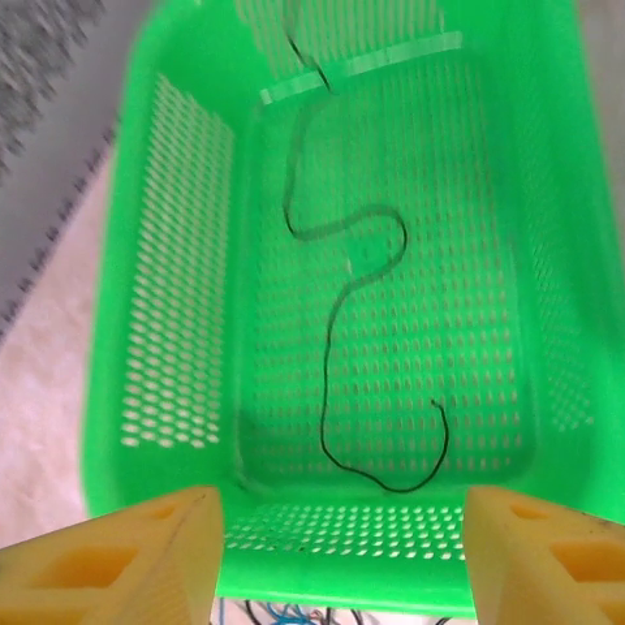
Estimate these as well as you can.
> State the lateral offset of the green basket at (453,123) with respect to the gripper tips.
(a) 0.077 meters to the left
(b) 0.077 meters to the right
(b) 0.077 meters to the right
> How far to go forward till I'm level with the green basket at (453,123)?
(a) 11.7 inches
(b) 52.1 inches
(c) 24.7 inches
(a) 11.7 inches
